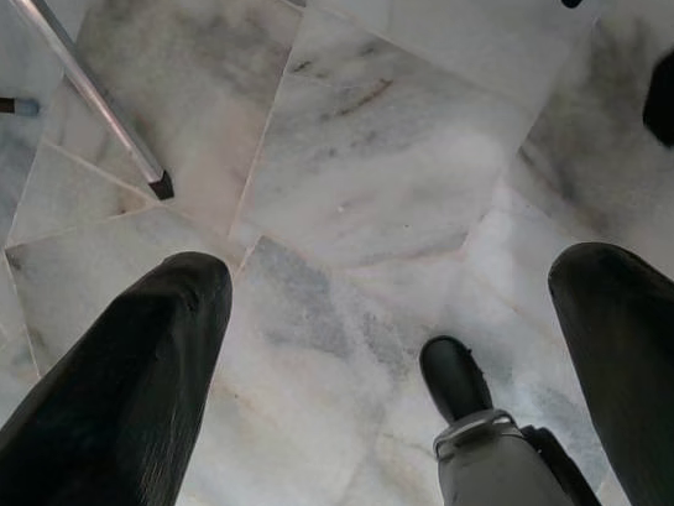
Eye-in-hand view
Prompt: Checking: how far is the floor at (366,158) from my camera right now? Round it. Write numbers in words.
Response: twenty-six inches

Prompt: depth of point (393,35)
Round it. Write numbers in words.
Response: twenty-seven inches

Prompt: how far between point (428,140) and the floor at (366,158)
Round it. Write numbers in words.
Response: three inches

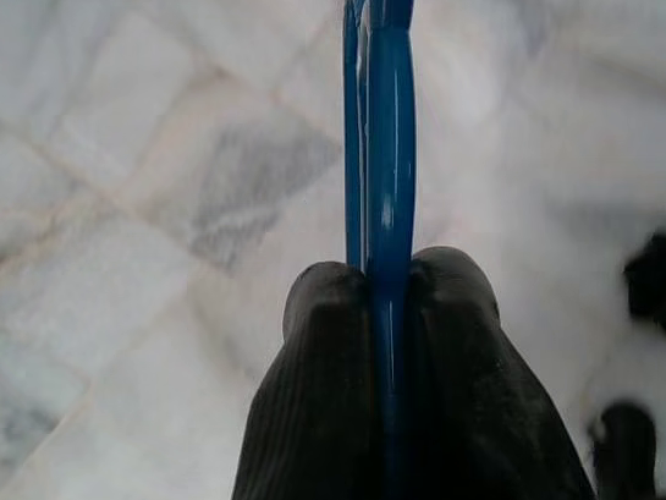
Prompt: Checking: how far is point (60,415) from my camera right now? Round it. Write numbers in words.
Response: twenty-seven inches

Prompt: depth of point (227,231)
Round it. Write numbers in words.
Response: twenty-eight inches

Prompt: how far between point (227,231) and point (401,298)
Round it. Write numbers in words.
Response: twenty-five inches

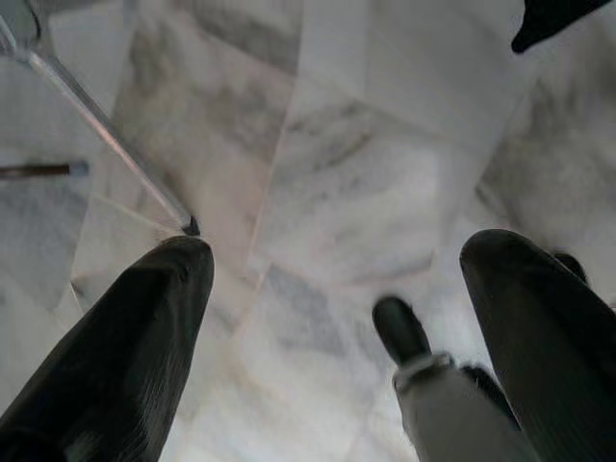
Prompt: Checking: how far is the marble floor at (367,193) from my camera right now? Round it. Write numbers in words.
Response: twenty-six inches

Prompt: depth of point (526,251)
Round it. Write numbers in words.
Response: three inches

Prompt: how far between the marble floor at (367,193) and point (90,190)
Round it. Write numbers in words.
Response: twenty inches

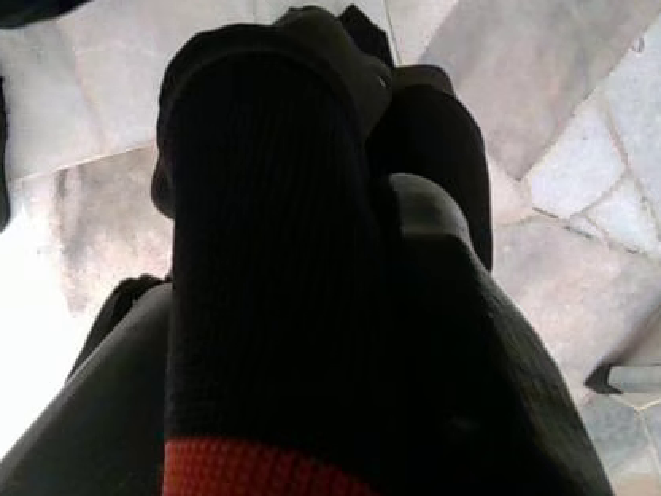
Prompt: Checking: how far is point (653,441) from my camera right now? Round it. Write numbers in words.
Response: twenty-nine inches

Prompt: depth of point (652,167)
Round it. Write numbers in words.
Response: twenty-six inches

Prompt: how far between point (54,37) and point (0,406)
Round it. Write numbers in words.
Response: sixteen inches

